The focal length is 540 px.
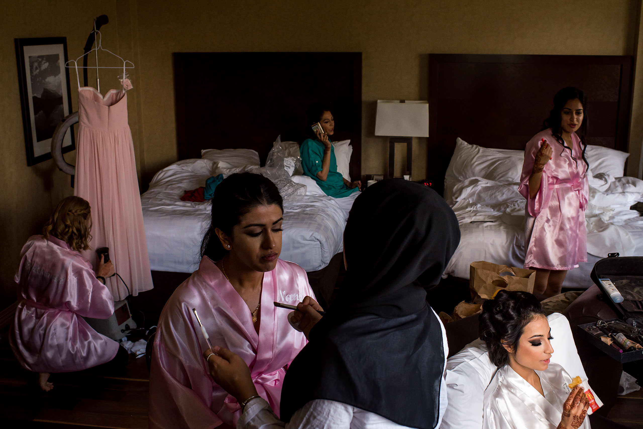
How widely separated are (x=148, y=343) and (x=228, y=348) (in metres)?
0.35

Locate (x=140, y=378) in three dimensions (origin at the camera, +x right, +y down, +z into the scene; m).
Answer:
(-0.95, 0.86, 2.82)

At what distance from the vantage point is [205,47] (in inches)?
202

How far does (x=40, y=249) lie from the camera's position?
2578mm

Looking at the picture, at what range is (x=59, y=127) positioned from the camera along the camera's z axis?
131 inches

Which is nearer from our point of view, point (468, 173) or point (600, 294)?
point (600, 294)

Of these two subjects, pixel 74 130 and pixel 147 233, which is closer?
pixel 147 233

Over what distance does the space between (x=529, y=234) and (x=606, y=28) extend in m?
2.46

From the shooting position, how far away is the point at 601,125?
15.2ft

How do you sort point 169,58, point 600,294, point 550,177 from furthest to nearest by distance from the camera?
point 169,58, point 550,177, point 600,294

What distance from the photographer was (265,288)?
68.7 inches

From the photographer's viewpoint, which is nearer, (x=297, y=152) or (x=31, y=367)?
(x=31, y=367)

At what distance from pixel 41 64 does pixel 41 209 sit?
1.06m

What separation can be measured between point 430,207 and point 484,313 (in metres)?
0.92

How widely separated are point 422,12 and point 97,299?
3.62 m

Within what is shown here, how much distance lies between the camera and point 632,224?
11.7ft

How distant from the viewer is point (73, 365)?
8.69 feet

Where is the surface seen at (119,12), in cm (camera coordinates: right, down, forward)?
(-187, -187, 500)

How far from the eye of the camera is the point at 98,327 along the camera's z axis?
300 cm

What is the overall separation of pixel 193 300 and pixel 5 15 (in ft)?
9.86

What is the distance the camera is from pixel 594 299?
2283 millimetres

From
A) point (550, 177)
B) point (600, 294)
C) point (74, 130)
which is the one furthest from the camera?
point (74, 130)

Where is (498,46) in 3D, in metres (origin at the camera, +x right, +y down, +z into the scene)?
(1.54, -1.46, 4.70)
